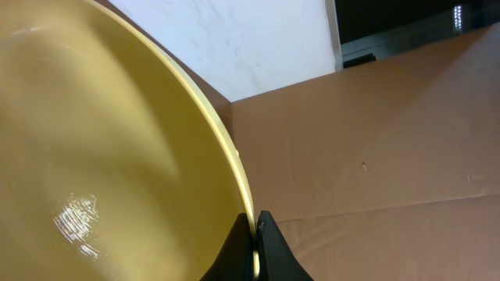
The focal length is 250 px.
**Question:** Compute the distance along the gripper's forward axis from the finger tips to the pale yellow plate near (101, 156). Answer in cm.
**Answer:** 4.8 centimeters

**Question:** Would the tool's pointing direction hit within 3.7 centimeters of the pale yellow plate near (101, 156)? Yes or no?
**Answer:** no

